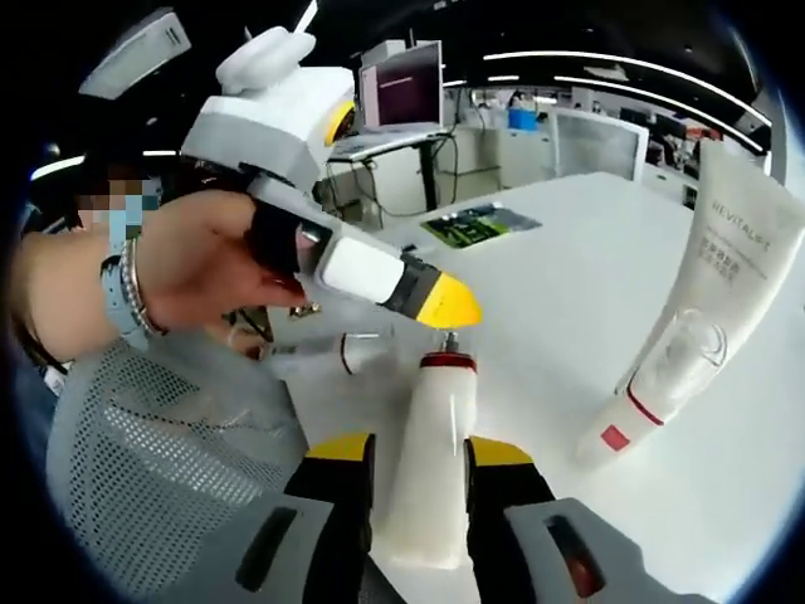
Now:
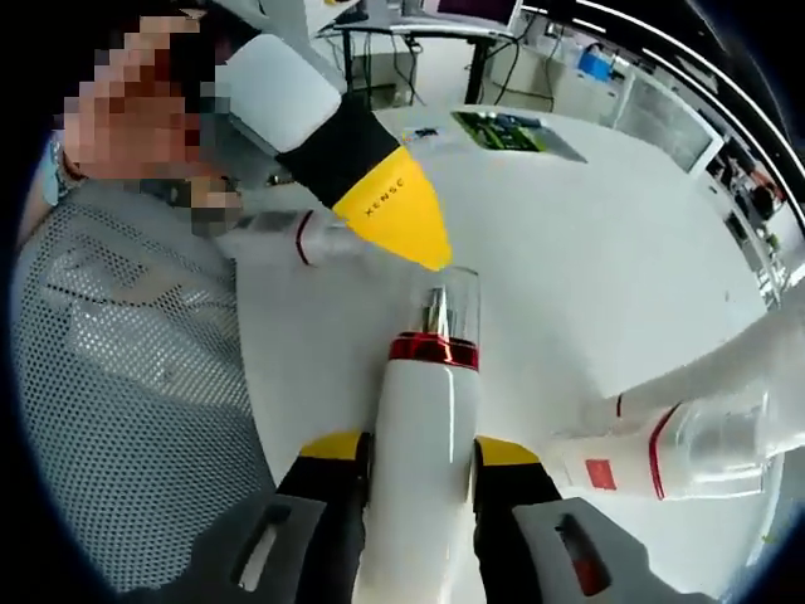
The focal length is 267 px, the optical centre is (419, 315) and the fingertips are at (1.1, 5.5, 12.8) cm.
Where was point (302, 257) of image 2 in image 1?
[346, 369]
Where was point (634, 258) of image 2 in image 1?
[603, 284]
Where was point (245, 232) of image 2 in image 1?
[294, 356]
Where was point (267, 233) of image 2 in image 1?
[314, 355]
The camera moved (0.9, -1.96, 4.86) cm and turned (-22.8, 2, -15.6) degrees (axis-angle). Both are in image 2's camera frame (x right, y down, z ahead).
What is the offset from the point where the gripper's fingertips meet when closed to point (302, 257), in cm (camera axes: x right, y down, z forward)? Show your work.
Match in image 1: (346, 369)
Lens distortion: too large to triangulate
Depth by eye ≈ 15.0 cm
Right of the camera ≈ -7.2 cm
Down from the camera ≈ -3.6 cm
From the fingertips = (right, down, depth) - fingertips = (-7.2, -3.6, 15.0) - (1.1, 5.5, 12.8) = (-8.3, -9.1, 2.2) cm
Between the fingers? no
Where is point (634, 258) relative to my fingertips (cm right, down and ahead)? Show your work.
Match in image 1: (603, 284)
Lens distortion: too large to triangulate
Depth by eye ≈ 19.2 cm
Right of the camera ≈ 20.9 cm
Down from the camera ≈ -5.5 cm
From the fingertips = (right, down, depth) - fingertips = (20.9, -5.5, 19.2) - (1.1, 5.5, 12.8) = (19.8, -11.0, 6.4) cm
Between the fingers? no
